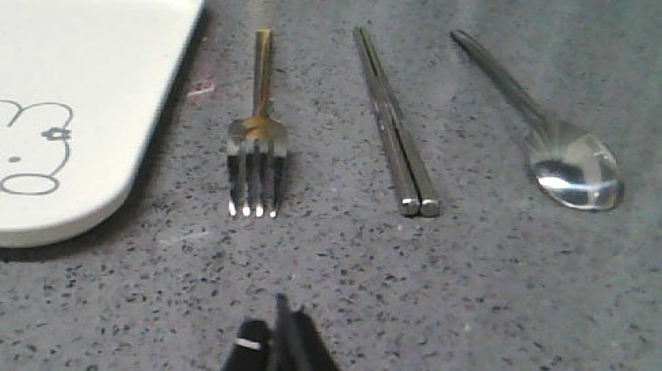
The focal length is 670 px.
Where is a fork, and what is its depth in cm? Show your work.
Position in the image: (254, 133)
Edges: (231, 123), (281, 123)
Size in pixels = 281 − 231 = 50 px
True size ≈ 2.0 cm
Distance = focal length × true size ÷ size in pixels = 670 × 2.0 ÷ 50 = 26.8 cm
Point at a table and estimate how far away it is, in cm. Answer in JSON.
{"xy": [489, 310], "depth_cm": 20.5}
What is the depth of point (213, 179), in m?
0.258
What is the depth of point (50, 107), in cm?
29.5
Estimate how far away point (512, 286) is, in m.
0.215
